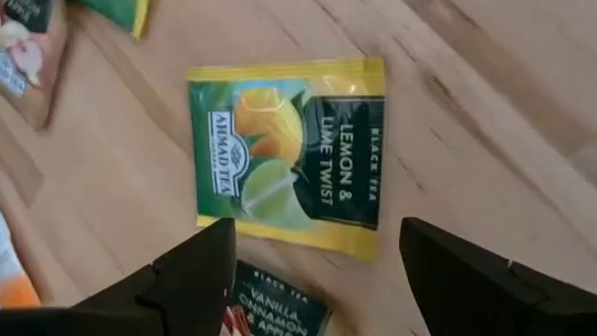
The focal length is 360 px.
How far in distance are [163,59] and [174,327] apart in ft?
0.387

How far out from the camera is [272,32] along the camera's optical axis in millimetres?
126

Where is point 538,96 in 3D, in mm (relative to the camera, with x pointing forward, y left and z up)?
(99, -65, 19)

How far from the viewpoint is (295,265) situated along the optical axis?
142 mm

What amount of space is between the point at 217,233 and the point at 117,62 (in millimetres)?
110

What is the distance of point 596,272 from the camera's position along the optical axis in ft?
0.333

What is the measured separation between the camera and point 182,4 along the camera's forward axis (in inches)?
5.48

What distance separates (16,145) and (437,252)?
231 millimetres

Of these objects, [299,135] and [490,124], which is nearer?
[490,124]

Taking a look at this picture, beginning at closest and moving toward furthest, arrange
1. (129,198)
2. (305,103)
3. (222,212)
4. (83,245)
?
(305,103) → (222,212) → (129,198) → (83,245)

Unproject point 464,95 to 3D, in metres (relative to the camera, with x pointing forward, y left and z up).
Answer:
(0.106, -0.049, 0.021)

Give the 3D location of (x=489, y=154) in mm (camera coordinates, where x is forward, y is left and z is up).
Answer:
(107, -56, 4)

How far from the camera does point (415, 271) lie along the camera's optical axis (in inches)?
3.83

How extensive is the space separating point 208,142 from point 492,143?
0.332 ft

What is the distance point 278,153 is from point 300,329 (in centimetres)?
7.1

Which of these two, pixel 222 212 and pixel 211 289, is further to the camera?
pixel 222 212

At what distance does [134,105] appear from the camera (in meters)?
0.160

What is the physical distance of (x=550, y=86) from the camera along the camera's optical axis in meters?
0.098

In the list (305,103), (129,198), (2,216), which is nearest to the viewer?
(305,103)

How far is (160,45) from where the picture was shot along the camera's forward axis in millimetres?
147

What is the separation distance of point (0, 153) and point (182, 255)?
0.206m

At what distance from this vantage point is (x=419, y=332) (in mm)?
127

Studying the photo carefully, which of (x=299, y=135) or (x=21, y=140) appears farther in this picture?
(x=21, y=140)
